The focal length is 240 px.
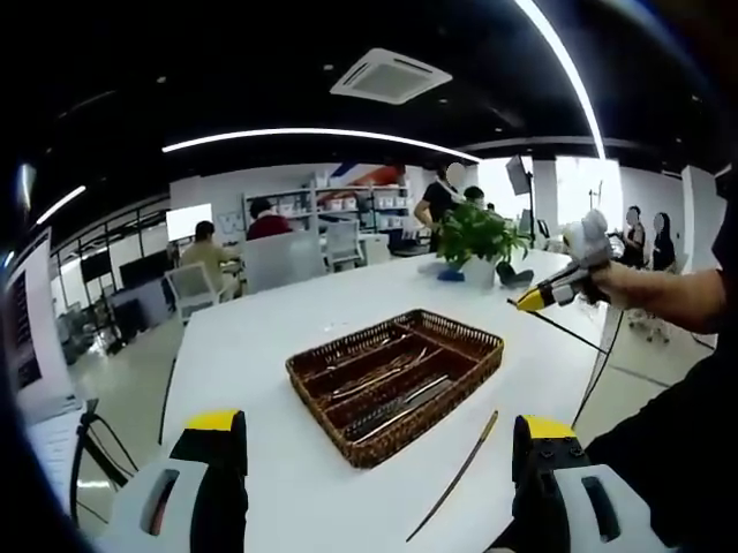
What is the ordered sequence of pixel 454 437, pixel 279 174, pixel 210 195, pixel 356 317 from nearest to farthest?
1. pixel 454 437
2. pixel 356 317
3. pixel 210 195
4. pixel 279 174

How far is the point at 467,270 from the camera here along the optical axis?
3.049 feet

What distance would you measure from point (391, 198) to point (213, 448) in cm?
515.7

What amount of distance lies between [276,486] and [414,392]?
10.55 inches

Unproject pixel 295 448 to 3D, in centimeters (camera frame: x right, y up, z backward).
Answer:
(-12.6, -22.0, -28.9)

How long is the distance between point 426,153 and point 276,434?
19.268 ft

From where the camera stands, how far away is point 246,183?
3663 millimetres

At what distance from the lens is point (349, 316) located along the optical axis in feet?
2.395

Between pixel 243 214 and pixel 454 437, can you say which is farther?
pixel 243 214

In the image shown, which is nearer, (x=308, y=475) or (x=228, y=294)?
(x=308, y=475)

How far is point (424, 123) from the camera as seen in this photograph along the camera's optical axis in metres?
3.342

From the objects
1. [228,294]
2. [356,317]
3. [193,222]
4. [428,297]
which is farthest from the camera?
[193,222]

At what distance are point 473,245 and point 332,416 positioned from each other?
0.754m

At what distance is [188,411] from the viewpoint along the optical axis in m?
0.322

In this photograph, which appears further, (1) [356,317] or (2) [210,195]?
(2) [210,195]

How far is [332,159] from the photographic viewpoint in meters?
4.258

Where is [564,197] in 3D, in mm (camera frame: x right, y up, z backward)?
(3722, 2044, -3648)

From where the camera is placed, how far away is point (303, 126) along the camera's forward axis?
3.011 meters

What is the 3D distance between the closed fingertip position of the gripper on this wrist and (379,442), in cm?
18.6

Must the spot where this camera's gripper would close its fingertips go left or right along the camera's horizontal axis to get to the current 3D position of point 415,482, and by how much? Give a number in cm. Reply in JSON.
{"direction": "right", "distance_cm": 4.4}

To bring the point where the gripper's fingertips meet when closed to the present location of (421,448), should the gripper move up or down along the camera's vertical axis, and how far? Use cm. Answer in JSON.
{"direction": "down", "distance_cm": 15.8}

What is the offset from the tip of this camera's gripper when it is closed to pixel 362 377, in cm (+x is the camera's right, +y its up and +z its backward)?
(-3.4, -9.8, -31.1)

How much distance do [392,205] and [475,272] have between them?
4.277 m

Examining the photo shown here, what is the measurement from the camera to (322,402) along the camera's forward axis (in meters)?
0.370

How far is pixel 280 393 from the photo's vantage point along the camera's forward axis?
408 mm

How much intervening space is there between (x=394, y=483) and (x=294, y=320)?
58.8cm

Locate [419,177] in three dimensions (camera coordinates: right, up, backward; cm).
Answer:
(85.2, 277.5, -514.4)
